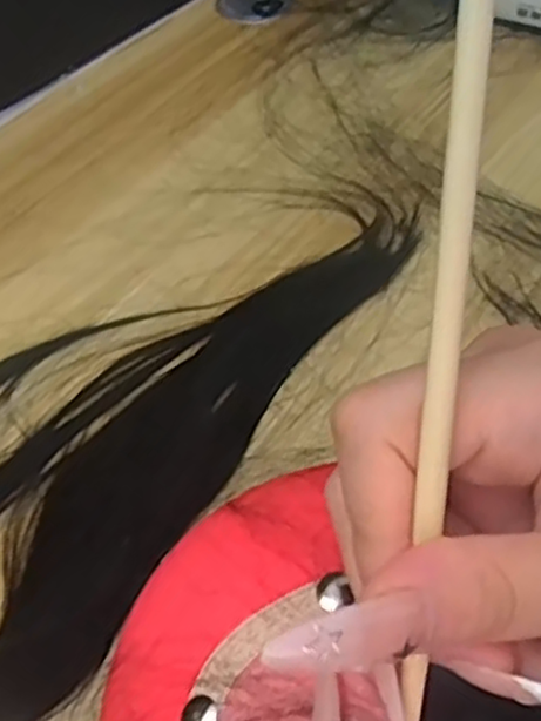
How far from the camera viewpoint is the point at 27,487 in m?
0.365

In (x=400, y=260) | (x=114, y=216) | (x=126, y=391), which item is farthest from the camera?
(x=114, y=216)

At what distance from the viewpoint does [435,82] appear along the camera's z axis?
52.4 cm

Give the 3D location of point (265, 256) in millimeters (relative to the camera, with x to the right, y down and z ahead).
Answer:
(-2, -56, 442)

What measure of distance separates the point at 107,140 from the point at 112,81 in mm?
69

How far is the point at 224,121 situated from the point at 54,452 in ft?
0.833

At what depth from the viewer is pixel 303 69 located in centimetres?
54.2

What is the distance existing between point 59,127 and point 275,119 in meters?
0.142

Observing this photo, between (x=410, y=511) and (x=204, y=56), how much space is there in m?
0.470

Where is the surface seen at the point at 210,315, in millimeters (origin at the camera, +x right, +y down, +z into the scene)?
(-30, -23, 420)

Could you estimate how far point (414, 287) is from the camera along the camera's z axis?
1.384 ft

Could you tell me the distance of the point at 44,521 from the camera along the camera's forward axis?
35.5 centimetres

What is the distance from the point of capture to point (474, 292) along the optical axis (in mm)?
412

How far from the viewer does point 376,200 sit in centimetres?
46.0

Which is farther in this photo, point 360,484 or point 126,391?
point 126,391

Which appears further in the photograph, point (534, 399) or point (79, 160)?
point (79, 160)

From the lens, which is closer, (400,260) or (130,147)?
(400,260)

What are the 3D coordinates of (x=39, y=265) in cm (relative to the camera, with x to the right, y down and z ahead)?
(-12.6, -5.2, 45.5)

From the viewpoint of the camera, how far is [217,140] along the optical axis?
51.4 cm

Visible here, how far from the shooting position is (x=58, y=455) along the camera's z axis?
0.374 m

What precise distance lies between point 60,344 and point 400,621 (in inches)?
12.02

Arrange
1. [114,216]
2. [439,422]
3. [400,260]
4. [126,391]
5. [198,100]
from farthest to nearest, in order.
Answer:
[198,100], [114,216], [400,260], [126,391], [439,422]

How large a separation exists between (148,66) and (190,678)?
1.540 feet
